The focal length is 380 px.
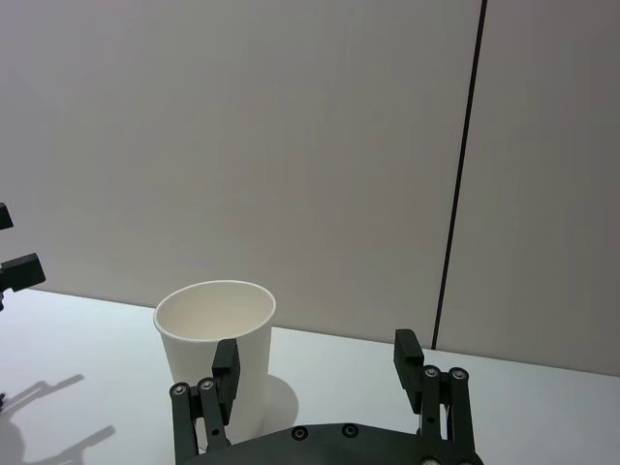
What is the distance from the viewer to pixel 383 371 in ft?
1.293

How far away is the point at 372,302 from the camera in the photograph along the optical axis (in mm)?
425

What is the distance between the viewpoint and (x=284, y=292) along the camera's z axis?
446mm

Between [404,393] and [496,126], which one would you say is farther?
[404,393]

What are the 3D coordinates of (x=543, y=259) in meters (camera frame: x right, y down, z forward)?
(0.227, 0.025, 0.364)

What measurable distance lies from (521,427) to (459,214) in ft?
0.640

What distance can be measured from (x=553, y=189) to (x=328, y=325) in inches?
10.57

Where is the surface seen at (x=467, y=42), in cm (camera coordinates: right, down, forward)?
(13.2, -15.8, 31.3)

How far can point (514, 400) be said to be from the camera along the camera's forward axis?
1.161 ft

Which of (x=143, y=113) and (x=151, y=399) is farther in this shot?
(x=143, y=113)

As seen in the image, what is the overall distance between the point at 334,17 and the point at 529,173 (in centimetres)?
22.1

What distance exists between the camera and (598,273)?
0.358 m

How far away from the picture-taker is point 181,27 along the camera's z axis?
14.25 inches

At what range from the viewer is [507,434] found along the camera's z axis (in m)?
0.322

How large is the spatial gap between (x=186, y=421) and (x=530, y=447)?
314 mm

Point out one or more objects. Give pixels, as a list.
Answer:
- cup [208,350]

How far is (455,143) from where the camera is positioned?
345mm

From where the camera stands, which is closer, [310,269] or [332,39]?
[332,39]
